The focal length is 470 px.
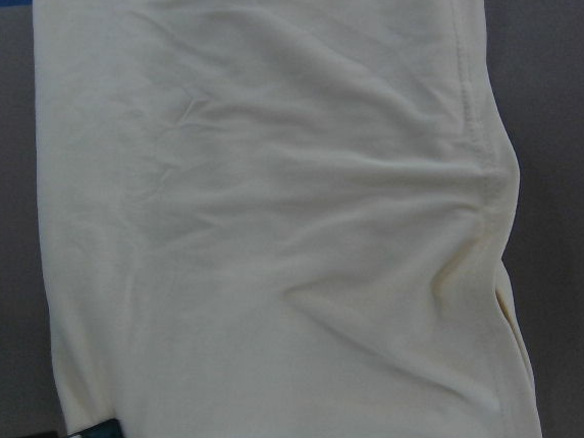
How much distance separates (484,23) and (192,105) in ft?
0.60

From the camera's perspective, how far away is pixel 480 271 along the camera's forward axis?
25.6 cm

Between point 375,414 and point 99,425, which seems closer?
point 375,414

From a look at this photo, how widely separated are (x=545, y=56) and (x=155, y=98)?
0.785 feet

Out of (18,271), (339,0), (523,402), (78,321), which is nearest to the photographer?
(523,402)

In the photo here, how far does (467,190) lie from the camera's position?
26.5 cm

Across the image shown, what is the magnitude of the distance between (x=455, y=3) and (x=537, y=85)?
0.07m

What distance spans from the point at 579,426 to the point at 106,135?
1.092ft

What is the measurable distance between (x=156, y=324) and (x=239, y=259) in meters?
0.07

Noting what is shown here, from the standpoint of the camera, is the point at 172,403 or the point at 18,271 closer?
the point at 172,403

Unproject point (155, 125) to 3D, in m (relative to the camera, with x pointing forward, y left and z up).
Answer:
(0.311, 0.090, 0.061)

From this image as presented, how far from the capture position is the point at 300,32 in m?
0.29

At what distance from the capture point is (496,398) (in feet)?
0.85

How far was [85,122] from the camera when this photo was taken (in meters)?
0.32

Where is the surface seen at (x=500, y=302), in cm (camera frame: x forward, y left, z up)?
(25.4, -11.3, -4.5)

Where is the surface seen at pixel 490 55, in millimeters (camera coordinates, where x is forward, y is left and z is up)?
(274, -116, 96)

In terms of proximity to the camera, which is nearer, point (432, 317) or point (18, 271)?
point (432, 317)

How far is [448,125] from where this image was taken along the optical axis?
272 mm

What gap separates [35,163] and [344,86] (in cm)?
22.5

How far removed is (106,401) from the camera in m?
0.30

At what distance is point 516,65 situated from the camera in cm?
27.0

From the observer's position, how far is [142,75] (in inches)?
12.38

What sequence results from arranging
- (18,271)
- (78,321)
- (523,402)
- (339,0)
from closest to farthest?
(523,402)
(339,0)
(78,321)
(18,271)
